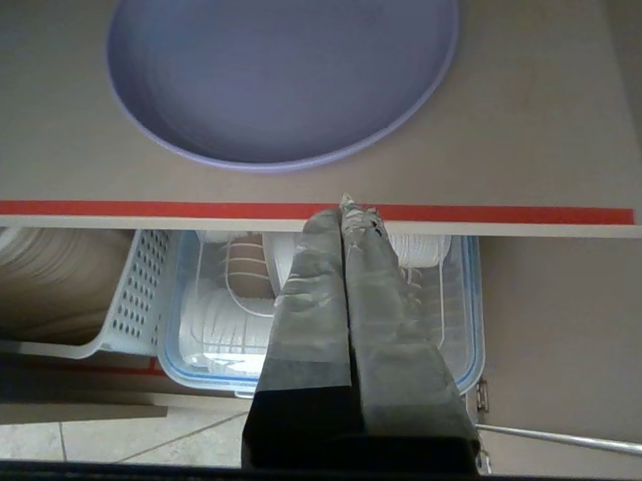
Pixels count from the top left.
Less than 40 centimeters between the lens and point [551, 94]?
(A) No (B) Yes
(B)

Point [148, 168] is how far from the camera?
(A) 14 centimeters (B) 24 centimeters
(B)

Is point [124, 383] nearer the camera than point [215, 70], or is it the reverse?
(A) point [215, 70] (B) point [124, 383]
(A)

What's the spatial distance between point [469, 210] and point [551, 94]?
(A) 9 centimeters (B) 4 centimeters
(A)

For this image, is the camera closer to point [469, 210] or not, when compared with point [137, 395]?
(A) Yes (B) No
(A)

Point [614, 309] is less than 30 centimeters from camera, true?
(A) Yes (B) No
(A)

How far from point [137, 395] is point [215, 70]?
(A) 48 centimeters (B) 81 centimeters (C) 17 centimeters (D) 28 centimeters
(A)

